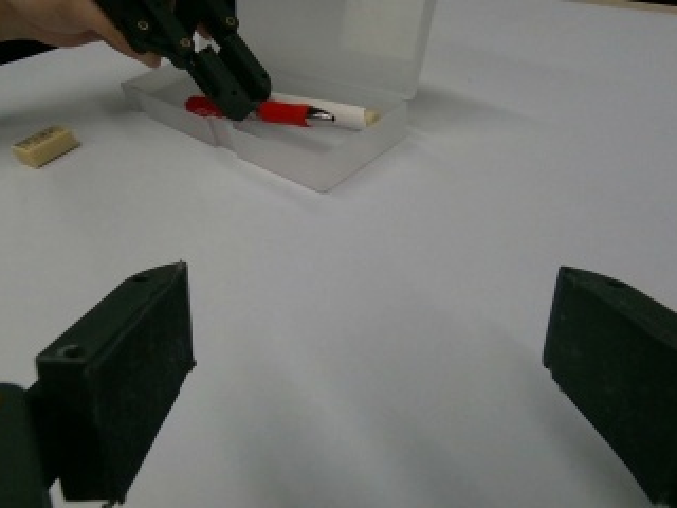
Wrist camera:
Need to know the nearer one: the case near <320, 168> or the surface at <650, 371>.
surface at <650, 371>

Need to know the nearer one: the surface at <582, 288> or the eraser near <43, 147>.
surface at <582, 288>

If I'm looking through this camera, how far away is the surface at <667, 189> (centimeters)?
20.1

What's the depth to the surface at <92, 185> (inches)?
10.2

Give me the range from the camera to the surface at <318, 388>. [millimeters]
146

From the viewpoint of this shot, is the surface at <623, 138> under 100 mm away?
Nope.

